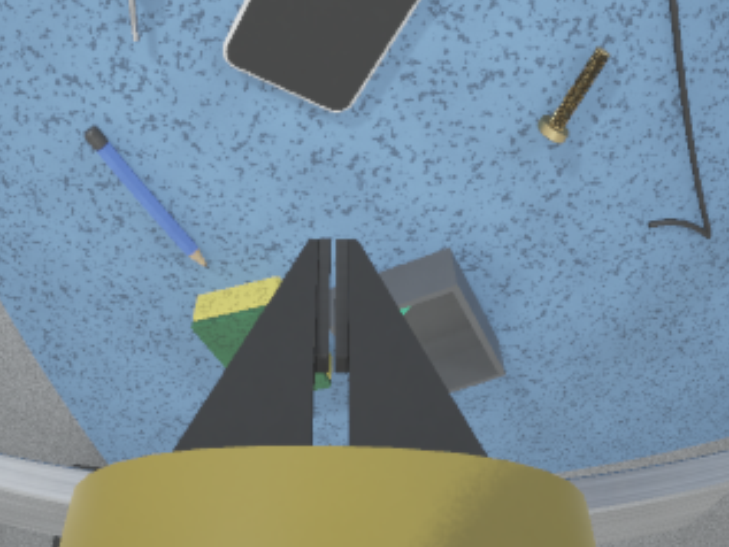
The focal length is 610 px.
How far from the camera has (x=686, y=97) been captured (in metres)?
0.321

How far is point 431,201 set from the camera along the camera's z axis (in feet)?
1.231

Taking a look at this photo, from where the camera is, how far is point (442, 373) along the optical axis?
1.583 ft

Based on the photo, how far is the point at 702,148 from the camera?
355mm

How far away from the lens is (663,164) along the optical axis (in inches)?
14.30

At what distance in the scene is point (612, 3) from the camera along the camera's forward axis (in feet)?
0.927

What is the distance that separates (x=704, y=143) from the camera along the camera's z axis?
0.353 metres
